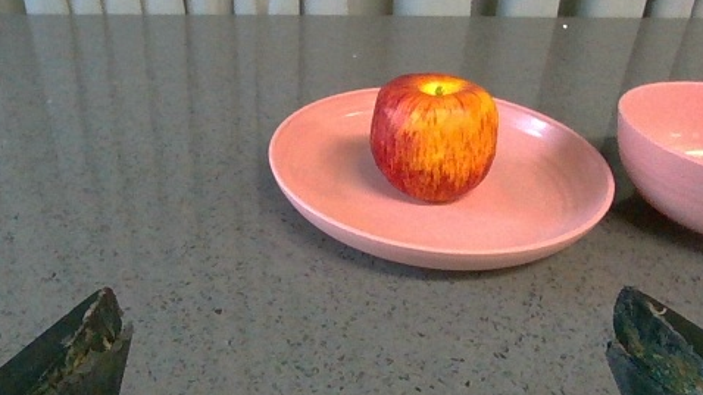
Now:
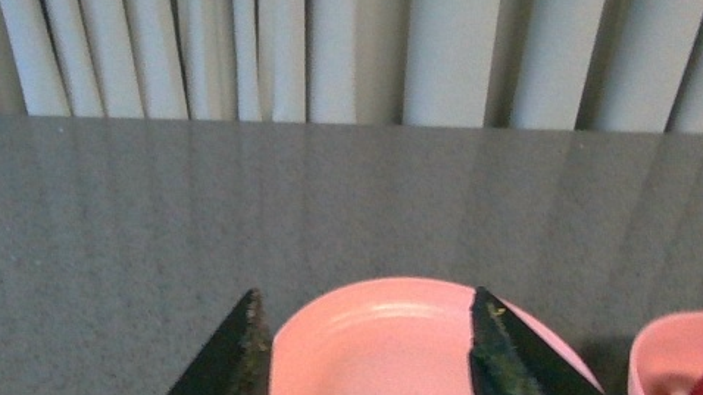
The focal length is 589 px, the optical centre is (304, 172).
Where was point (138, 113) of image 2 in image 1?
[137, 10]
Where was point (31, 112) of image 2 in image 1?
[31, 12]
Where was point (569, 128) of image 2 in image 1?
[553, 16]
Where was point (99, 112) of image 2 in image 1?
[98, 10]
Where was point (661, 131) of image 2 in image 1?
[639, 16]
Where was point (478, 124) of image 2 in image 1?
[466, 13]
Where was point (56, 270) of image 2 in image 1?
[68, 113]
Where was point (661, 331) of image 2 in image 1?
[646, 96]
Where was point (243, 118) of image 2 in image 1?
[239, 12]
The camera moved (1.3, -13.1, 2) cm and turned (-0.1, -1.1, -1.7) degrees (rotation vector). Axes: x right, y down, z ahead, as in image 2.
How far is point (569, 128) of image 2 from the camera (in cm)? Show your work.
Same point in image 1: (553, 16)
Lens distortion: small
Without the rotation = (553, 16) rotated by (0.1, 1.1, 1.7) degrees = (571, 21)
Parallax in y = 21 − 128 = -107 px
Pixels from centre = 21 − 172 = -151 px
Depth = (focal length × move down − pixels from centre × move ahead) / parallax = (589 × (-13.1) − (-151) × 2) / (-107) = (-7715.9 − (-302)) / (-107) = -7413.9 / (-107) = 69.3 cm
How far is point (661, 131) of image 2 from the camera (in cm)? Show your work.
Same point in image 1: (639, 16)
Lens distortion: small
Without the rotation = (639, 16) rotated by (0.1, 1.1, 1.7) degrees = (659, 23)
Parallax in y = 23 − 131 = -108 px
Pixels from centre = 23 − 172 = -149 px
Depth = (focal length × move down − pixels from centre × move ahead) / parallax = (589 × (-13.1) − (-149) × 2) / (-108) = (-7715.9 − (-298)) / (-108) = -7417.9 / (-108) = 68.7 cm
